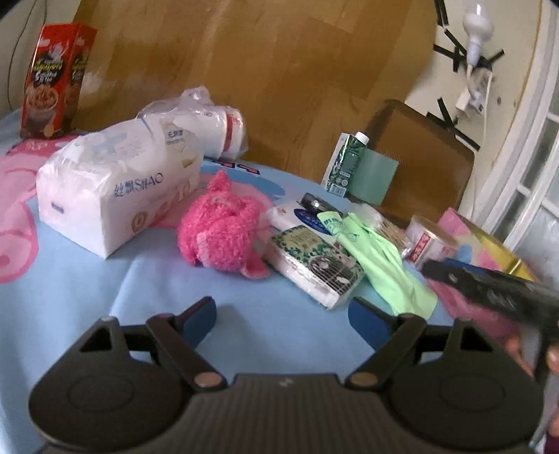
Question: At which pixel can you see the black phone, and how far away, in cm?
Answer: I can't see the black phone here.

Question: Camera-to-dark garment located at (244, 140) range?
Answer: I'd need a view that shows the dark garment, and this one doesn't.

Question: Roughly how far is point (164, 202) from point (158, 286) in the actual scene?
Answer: The distance is about 7.5 centimeters.

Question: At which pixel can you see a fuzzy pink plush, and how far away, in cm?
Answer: (221, 234), 15.7 centimeters

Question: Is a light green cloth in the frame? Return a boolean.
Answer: true

